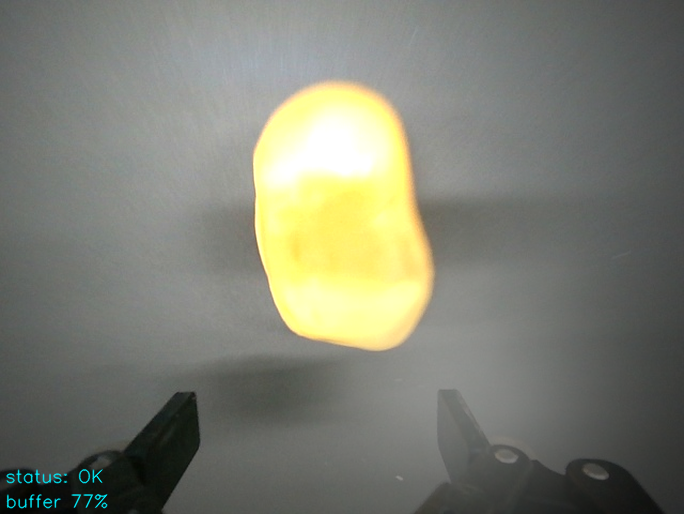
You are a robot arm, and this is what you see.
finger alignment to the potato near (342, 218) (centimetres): right 0.9 / up 7.8
